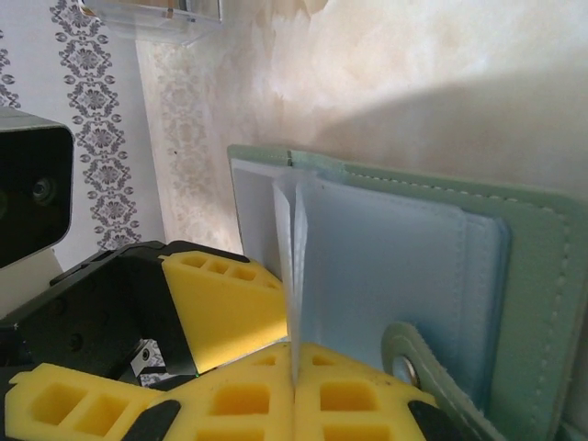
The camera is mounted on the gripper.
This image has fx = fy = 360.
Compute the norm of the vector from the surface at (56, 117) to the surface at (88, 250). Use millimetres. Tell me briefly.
~215 mm
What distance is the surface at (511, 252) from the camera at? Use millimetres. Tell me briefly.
Somewhere near 64 mm.
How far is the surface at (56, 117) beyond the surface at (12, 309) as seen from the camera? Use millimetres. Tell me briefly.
About 425 mm further away.
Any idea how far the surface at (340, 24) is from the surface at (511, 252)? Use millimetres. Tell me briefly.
It's about 78 mm.
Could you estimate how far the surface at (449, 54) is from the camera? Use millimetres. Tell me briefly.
Maybe 74 mm.
